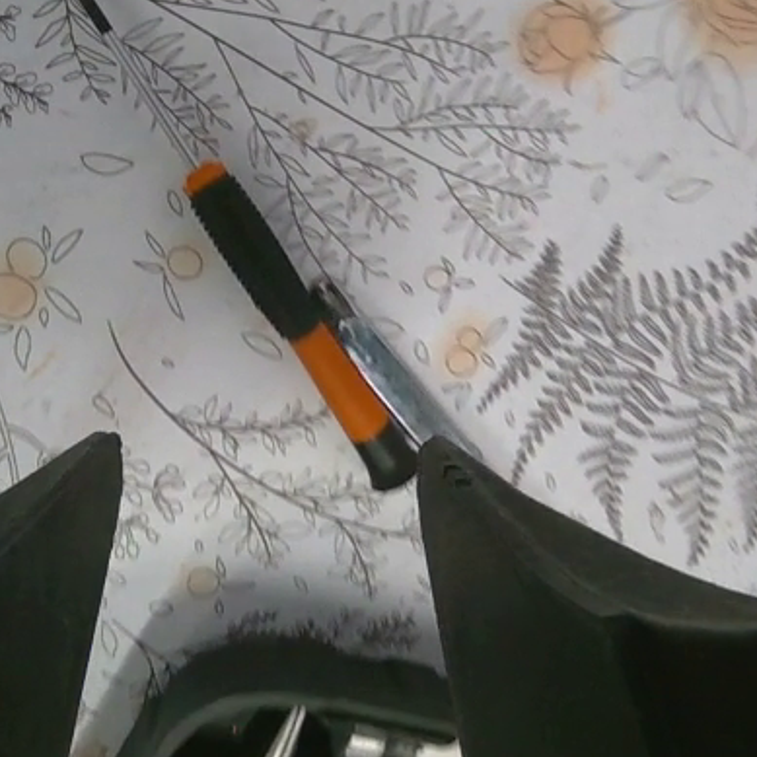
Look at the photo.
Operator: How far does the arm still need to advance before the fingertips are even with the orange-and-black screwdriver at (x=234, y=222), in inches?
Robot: That'd be 2.0 inches.
